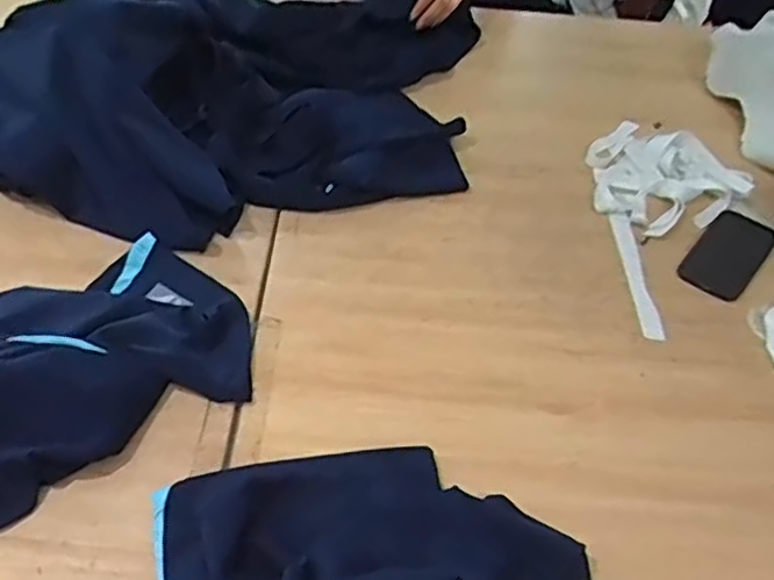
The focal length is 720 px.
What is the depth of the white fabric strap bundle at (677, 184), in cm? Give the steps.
Opposite edges: (739, 170), (643, 336)
Actual size ≈ 23.8 cm
Apparent size = √((739 − 643)² + (336 − 170)²) = 192 px
Depth = focal length × actual size / apparent size = 720 × 23.8 / 192 = 89.2 cm
